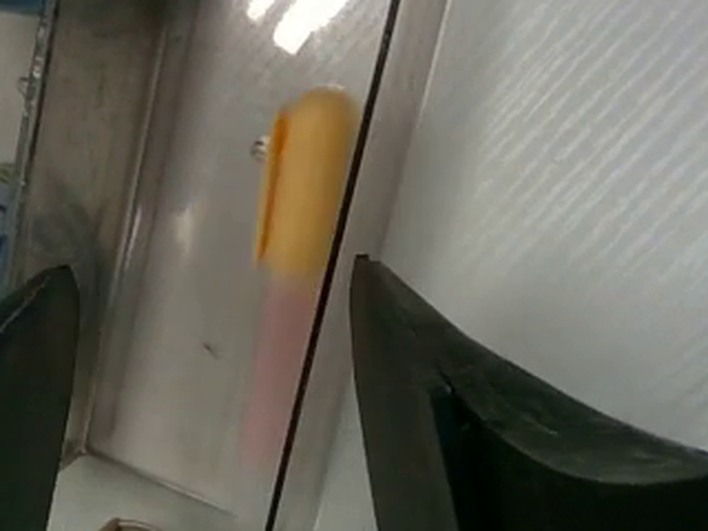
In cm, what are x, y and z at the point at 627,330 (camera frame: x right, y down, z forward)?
(6.9, 1.6, 23.6)

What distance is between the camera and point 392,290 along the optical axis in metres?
0.13

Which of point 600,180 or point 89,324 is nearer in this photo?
point 600,180

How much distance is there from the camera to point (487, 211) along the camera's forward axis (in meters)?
0.24

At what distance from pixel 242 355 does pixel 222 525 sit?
0.166 feet

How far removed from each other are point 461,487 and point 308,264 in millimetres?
162

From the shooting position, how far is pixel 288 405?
258 millimetres

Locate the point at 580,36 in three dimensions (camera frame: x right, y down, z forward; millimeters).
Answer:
(57, -58, 223)

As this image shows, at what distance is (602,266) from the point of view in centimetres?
23.4

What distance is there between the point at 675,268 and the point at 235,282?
117 millimetres

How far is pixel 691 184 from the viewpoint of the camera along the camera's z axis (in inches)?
8.87

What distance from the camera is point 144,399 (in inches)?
10.59

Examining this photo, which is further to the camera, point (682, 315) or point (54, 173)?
point (682, 315)

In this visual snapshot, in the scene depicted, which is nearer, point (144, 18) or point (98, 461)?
point (144, 18)

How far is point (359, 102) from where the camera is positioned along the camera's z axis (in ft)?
0.78

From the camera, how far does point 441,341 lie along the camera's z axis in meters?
0.11

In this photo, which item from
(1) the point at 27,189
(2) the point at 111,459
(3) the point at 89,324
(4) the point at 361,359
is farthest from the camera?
(2) the point at 111,459

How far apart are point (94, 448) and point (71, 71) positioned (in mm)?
128

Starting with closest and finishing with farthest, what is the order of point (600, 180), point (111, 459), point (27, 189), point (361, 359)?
1. point (361, 359)
2. point (27, 189)
3. point (600, 180)
4. point (111, 459)

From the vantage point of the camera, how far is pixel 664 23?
0.22 metres

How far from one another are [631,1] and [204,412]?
164 millimetres

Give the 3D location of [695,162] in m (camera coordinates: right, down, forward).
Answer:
(0.083, -0.026, 0.224)

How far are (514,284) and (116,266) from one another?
114 mm
